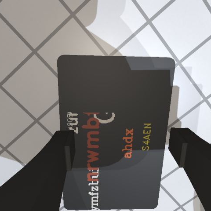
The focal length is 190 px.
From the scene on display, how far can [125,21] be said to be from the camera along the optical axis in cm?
8.4

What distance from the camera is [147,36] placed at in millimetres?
86

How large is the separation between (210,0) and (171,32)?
2.0 centimetres

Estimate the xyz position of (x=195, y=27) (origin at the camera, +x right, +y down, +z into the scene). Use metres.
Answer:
(0.040, -0.034, 0.086)

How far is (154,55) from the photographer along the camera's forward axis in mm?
89

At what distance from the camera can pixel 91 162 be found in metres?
0.103

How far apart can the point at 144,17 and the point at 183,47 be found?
2.2 cm

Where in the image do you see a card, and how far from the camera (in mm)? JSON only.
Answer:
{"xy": [115, 129], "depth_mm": 98}

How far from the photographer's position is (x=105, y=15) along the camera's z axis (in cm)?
8.3

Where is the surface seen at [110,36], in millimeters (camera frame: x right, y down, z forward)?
(2, -30, 86)

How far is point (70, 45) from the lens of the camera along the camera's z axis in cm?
8.6

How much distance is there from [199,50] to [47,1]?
7.0cm

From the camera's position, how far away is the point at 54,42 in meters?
0.086

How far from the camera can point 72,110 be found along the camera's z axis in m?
0.094
